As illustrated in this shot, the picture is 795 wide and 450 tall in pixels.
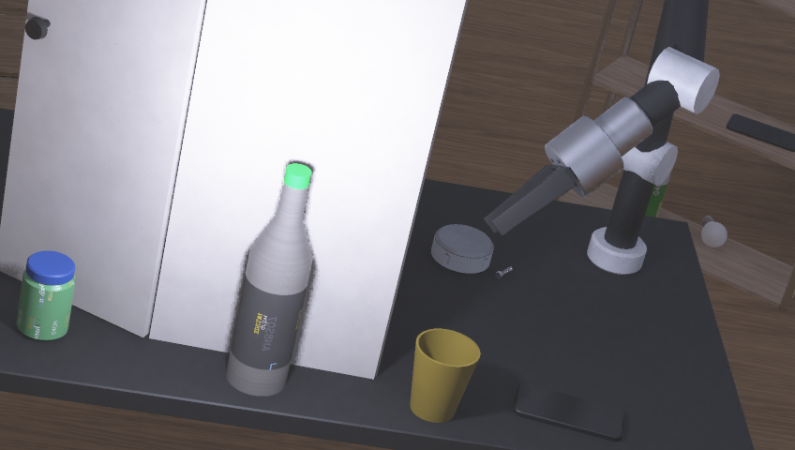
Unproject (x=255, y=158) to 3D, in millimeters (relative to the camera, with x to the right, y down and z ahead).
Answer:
(-169, -79, 2436)

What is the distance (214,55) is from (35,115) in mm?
272

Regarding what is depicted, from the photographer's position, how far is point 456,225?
290.1cm

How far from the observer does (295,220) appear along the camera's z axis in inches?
94.93

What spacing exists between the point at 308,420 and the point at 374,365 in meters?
0.132

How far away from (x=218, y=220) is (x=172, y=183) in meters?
0.073

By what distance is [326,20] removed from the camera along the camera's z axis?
234.4cm

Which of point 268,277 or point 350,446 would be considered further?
point 350,446

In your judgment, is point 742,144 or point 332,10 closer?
point 332,10

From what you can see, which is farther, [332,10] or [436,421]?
[436,421]

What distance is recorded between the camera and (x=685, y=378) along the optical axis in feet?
9.005

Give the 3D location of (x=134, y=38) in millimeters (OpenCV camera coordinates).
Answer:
(-308, -218, 2390)

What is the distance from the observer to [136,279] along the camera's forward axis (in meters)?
2.530

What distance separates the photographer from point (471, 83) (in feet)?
16.134

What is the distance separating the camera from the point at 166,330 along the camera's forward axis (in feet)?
8.404

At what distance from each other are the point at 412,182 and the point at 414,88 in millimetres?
125

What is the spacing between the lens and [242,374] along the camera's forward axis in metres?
2.499
